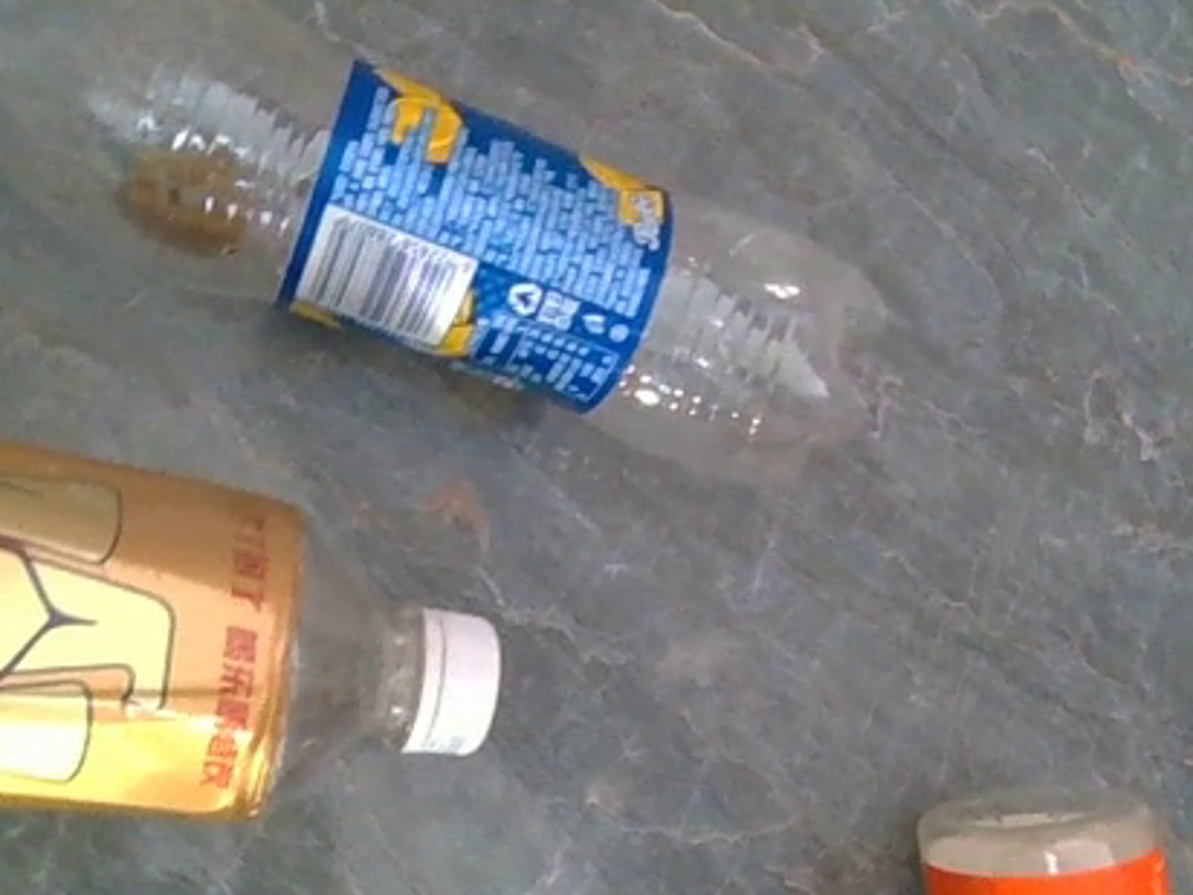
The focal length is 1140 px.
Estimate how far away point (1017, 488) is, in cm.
36.0
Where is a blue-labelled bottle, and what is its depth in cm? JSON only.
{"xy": [186, 128], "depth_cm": 22.9}
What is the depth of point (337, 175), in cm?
23.0
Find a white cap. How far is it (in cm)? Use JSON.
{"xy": [461, 658], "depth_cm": 23.2}
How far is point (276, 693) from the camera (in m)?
0.201
